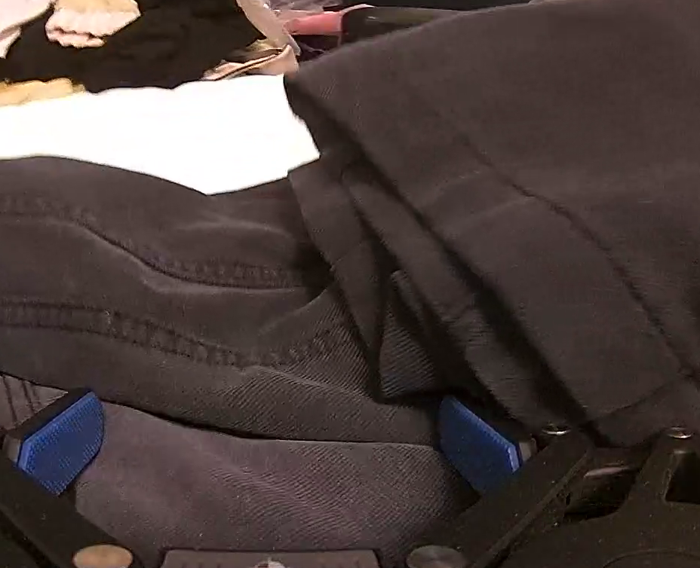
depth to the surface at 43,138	34.4 cm.
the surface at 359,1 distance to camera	154.6 cm.
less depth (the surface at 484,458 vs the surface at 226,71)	The surface at 484,458.
